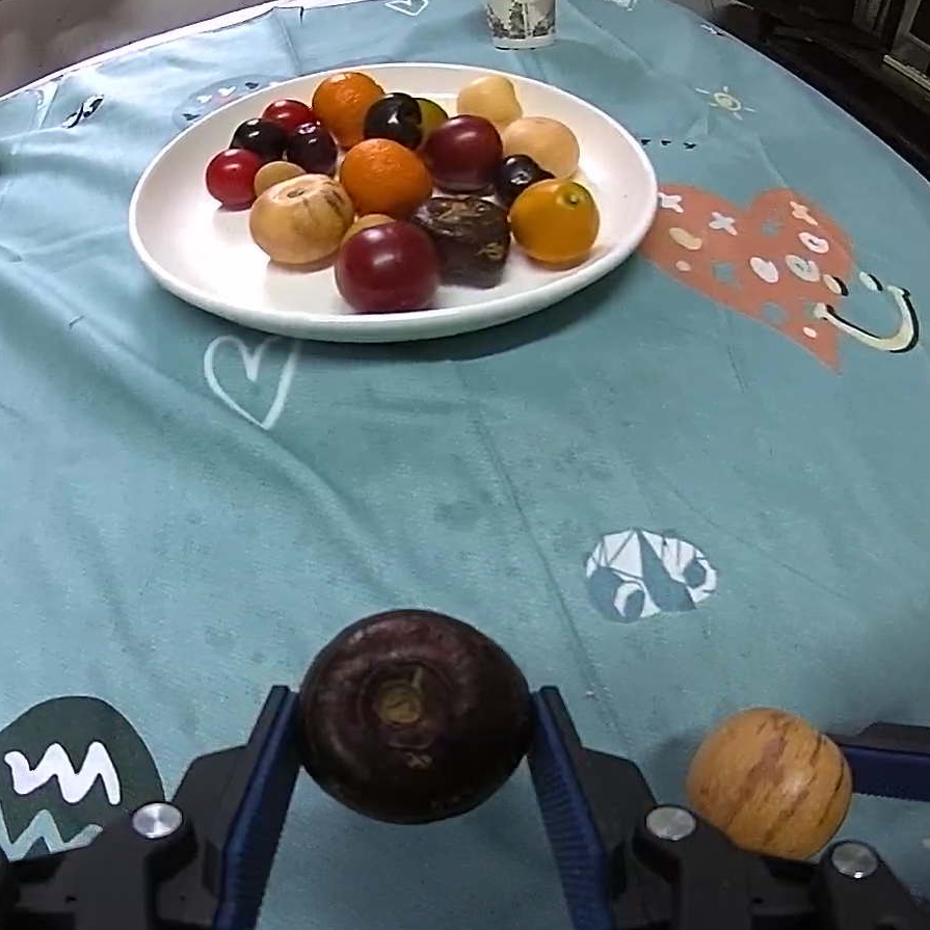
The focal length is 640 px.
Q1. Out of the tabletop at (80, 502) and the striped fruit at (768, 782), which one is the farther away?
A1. the tabletop

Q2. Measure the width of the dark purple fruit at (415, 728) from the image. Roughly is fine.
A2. Looks like 4 cm.

